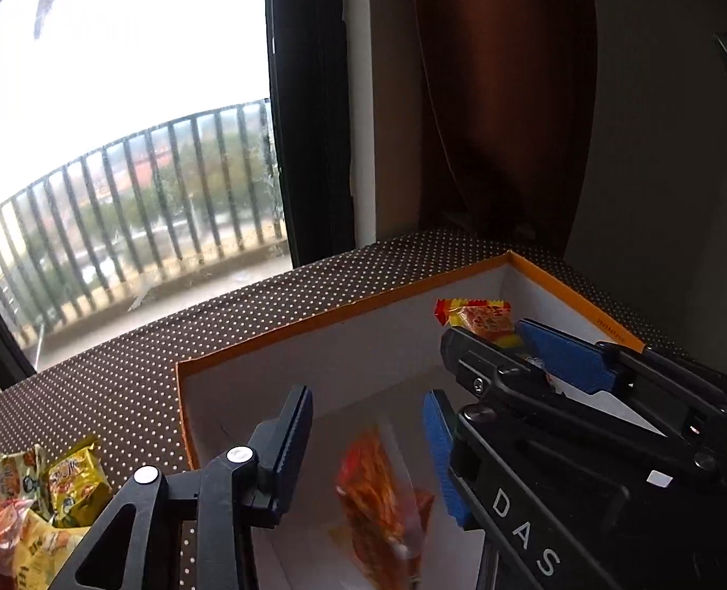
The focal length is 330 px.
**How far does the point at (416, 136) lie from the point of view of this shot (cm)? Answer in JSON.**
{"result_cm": 50.0}

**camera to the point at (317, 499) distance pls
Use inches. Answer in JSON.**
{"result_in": 8.5}

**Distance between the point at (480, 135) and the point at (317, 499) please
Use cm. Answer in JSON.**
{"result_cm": 50.4}

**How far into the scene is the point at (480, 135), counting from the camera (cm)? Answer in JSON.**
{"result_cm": 43.1}

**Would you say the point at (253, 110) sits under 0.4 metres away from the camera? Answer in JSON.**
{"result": false}

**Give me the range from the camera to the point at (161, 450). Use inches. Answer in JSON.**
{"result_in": 9.5}

